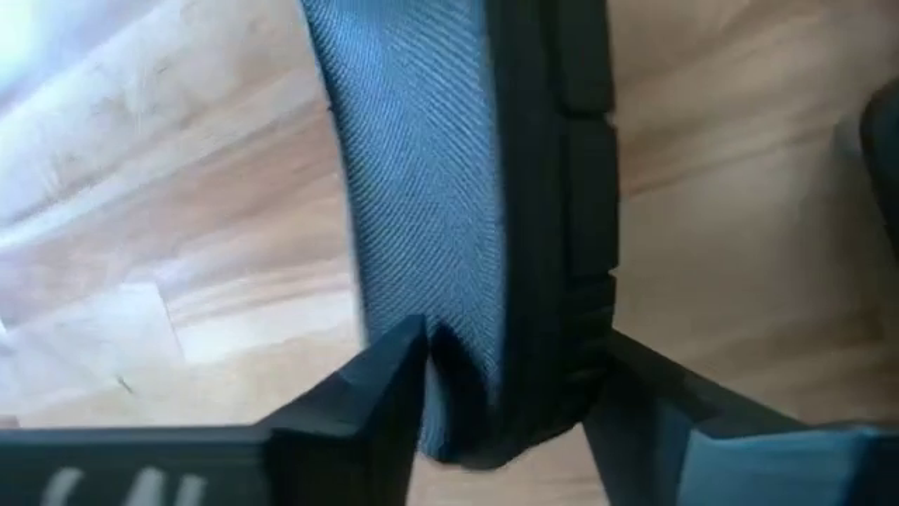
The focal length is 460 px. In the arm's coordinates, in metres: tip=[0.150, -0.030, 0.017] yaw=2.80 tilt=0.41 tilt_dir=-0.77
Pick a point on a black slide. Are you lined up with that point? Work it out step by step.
Black slide: at (503, 293)
Where the gripper would land: (501, 331)
Error right in the image: about 0.007 m
Error up in the image: about 0.016 m
Image right, in the arm's axes = (cos(yaw), sin(yaw)) = (cos(2.80), sin(2.80)) = (-0.942, 0.335)
Image up, in the arm's axes = (-sin(yaw), cos(yaw)) = (-0.335, -0.942)
Move = error right * image right + error up * image up = 0.007 * (-0.942, 0.335) + 0.016 * (-0.335, -0.942) = (-0.012, -0.013) m
Goal = tip + move = (0.150, -0.030) + (-0.012, -0.013) = (0.138, -0.043) m
Distance to move = sqrt((-0.012)^2 + (-0.013)^2) = 0.018 m
Lined up (within 0.02 m)? 0.018 < 0.02, so yes
